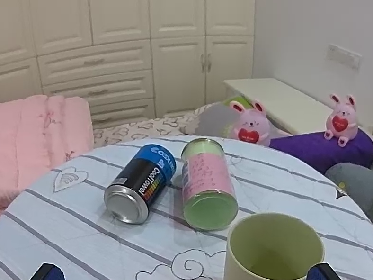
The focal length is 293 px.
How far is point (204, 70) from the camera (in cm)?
201.9
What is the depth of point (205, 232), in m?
0.361
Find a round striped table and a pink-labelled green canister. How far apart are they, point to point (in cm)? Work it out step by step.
Round striped table: at (105, 249), depth ≈ 33.8 cm
Pink-labelled green canister: at (207, 186), depth ≈ 33.7 cm
Difference in the image plane ≈ 14.4 cm
Depth difference = 33.8 − 33.7 = 0.1 cm
Total distance = √(difference in the image plane² + depth difference²) = √(14.4² + 0.1²) = 14.4 cm
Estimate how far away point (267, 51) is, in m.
1.830
